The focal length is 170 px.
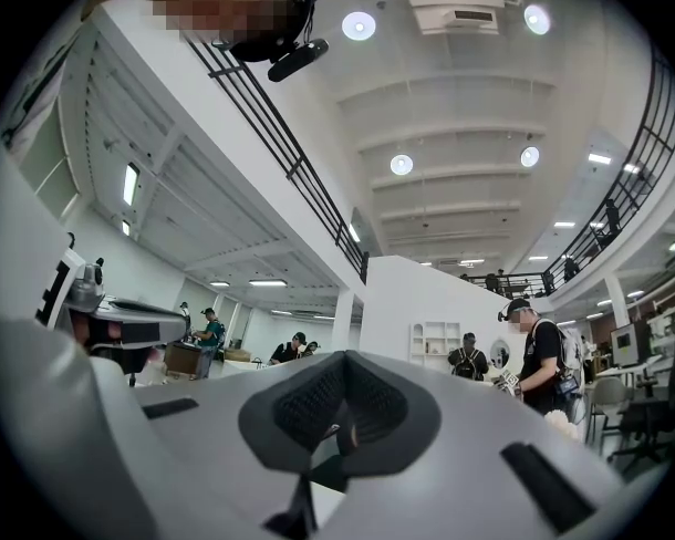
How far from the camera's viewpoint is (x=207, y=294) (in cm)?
604.6

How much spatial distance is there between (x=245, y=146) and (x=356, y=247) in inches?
137.59

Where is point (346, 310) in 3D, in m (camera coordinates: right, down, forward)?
(0.187, 0.817, 3.311)

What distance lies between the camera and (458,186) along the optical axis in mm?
4603

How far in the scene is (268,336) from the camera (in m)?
7.446

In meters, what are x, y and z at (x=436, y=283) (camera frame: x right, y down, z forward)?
(2.322, 0.329, 3.554)

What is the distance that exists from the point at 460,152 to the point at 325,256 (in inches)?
203.82

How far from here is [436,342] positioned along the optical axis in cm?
291.6

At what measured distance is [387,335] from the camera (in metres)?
3.489

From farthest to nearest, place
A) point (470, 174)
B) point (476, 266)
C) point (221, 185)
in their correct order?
point (476, 266), point (470, 174), point (221, 185)

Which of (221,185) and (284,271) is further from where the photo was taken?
(284,271)

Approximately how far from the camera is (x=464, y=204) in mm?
5077

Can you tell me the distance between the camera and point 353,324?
614.3cm

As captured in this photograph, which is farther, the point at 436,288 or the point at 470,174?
the point at 470,174

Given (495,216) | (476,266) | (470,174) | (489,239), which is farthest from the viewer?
(476,266)

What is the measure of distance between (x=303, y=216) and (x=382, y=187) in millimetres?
4472

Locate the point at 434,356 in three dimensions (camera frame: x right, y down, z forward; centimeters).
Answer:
(190.3, 173.3, 280.1)

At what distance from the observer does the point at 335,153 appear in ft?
11.529

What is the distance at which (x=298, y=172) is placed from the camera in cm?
227.8

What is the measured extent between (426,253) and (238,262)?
8.215 metres

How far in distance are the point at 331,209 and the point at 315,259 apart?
1429 mm

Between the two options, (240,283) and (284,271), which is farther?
(240,283)

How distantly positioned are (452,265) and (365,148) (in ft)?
22.707
